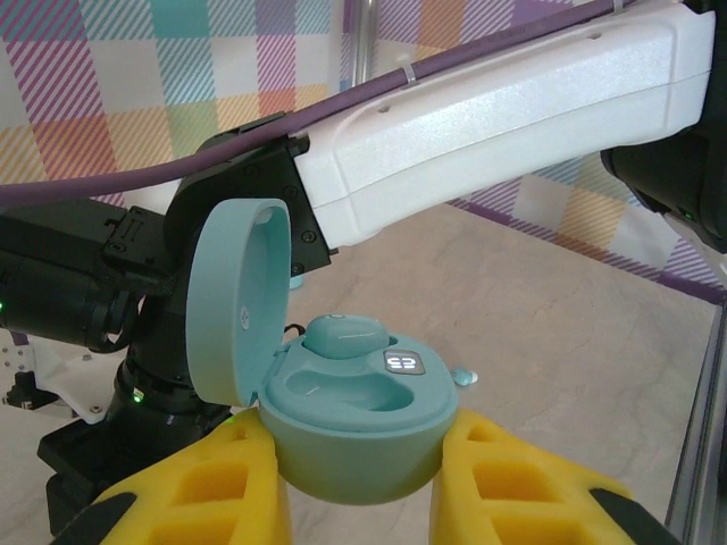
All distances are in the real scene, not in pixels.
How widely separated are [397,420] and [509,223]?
2.772 ft

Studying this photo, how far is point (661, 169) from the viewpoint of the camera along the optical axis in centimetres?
23.5

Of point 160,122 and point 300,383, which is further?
point 160,122

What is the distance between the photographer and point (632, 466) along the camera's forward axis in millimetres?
386

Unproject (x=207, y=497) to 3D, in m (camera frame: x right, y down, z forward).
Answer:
(-0.023, 0.035, 0.068)

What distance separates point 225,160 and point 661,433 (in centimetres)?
46.2

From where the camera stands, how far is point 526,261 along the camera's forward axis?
0.678m

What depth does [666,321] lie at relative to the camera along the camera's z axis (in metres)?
0.573

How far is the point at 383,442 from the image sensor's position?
0.230 feet

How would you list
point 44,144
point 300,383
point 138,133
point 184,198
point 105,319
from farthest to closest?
point 138,133, point 44,144, point 105,319, point 184,198, point 300,383

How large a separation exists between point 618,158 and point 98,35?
60.1 cm

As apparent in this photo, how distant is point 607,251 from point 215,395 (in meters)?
0.823

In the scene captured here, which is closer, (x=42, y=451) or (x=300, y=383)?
(x=300, y=383)

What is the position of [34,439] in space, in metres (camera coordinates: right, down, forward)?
(-0.266, 0.137, 0.363)

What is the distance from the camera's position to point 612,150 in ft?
0.889

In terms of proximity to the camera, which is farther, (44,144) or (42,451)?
(44,144)

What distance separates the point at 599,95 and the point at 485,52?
5.1 centimetres

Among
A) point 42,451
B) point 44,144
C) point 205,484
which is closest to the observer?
point 205,484

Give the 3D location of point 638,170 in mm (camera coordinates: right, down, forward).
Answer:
(161, -59, 252)

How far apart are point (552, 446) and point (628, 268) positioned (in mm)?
480

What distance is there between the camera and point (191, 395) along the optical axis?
23.8cm

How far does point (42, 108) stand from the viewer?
0.532 metres

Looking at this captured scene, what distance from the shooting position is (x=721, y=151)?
0.639ft
